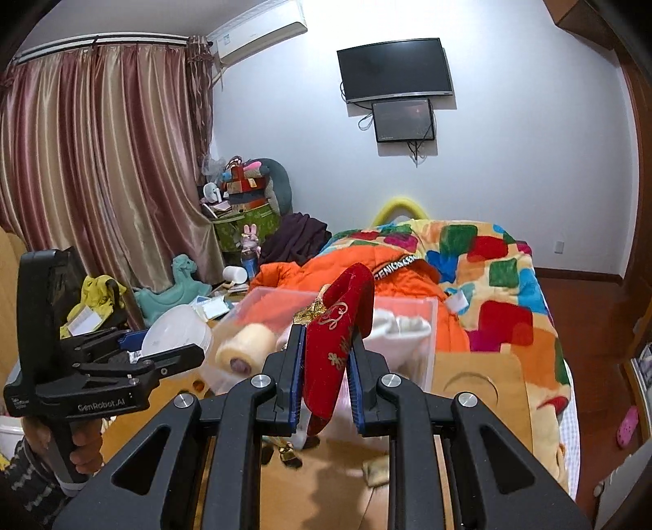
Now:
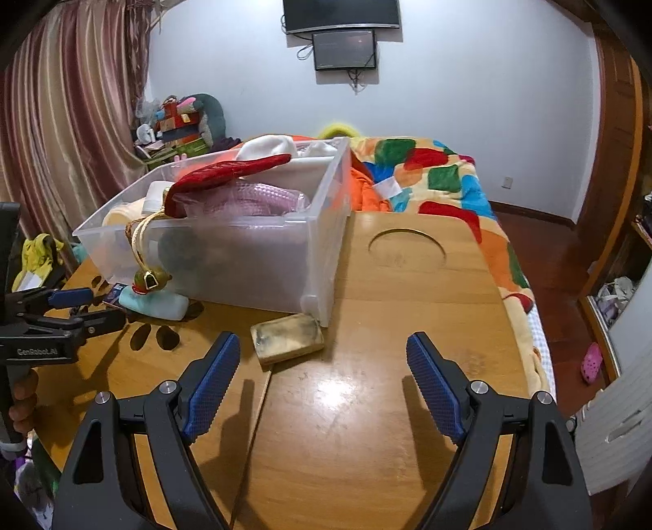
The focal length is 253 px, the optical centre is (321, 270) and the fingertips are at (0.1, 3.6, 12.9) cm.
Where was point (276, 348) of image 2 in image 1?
[380, 478]
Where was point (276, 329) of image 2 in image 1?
[380, 465]
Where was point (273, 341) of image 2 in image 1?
[378, 474]
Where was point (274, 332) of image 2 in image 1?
[379, 467]
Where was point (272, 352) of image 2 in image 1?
[377, 480]
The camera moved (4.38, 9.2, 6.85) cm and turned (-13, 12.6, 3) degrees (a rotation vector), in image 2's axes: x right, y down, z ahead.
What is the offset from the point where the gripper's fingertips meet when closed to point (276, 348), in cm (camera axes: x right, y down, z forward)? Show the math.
In image 1: (380, 478)
Lens distortion: too large to triangulate
Depth: about 13.2 cm
Right of the camera: about -2.4 cm
Down from the camera: about 4.3 cm
Offset = (right, down, depth) - fingertips = (-2.4, 4.3, 13.2) - (0.1, 3.6, 12.9) = (-2.5, 0.7, 0.3) cm
Would the fingertips close on that exact spot? maybe
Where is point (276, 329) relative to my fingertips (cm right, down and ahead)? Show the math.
In image 1: (380, 465)
Lens distortion: too large to triangulate
Depth: about 14.0 cm
Right of the camera: about -2.6 cm
Down from the camera: about 3.4 cm
Offset = (right, down, depth) - fingertips = (-2.6, 3.4, 14.0) - (0.1, 3.6, 12.9) = (-2.7, -0.2, 1.1) cm
Would the fingertips close on that exact spot? maybe
